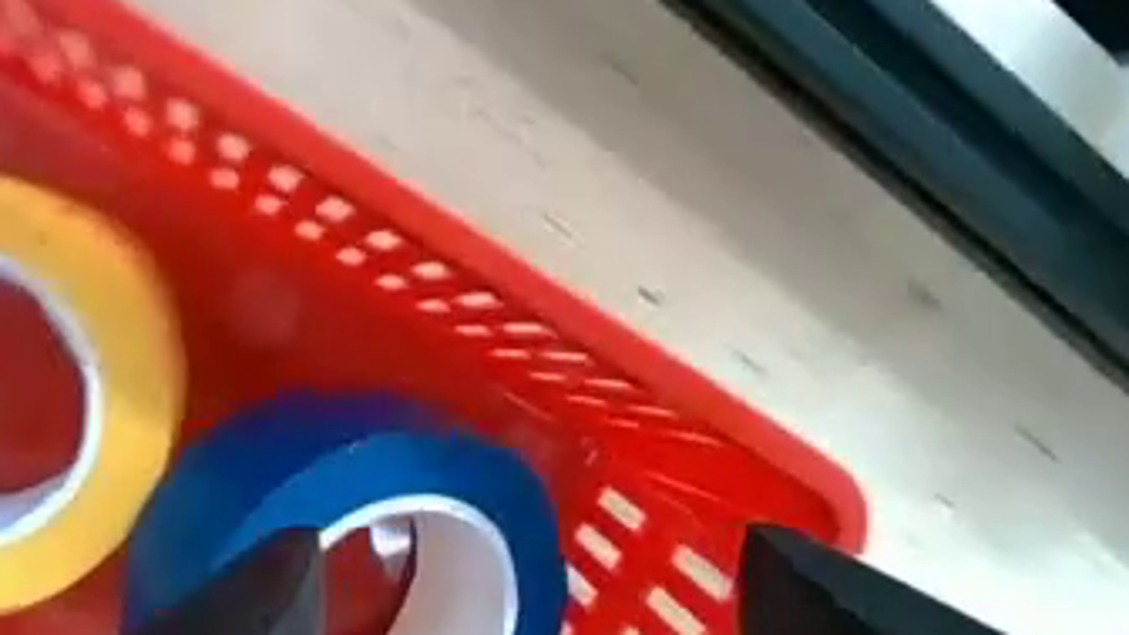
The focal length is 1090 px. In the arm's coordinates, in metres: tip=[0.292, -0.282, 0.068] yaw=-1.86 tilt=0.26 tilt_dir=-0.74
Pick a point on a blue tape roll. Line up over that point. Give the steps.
Blue tape roll: at (330, 461)
Where the gripper would land: (478, 475)
Error right in the picture ≈ -0.020 m
Error up in the picture ≈ 0.002 m
Picture right, in the arm's axes = (cos(yaw), sin(yaw)) = (cos(-1.86), sin(-1.86)) = (-0.285, -0.958)
Picture up, in the arm's axes = (-sin(yaw), cos(yaw)) = (0.958, -0.285)
Move = error right · picture right + error up · picture up = -0.020 · (-0.285, -0.958) + 0.002 · (0.958, -0.285) = (0.008, 0.019) m
Goal = tip + move = (0.292, -0.282) + (0.008, 0.019) = (0.300, -0.263) m
Distance to move = √(0.008² + 0.019²) = 0.021 m
Lined up before the move (within 0.02 m)? 0.021 ≥ 0.02, so no
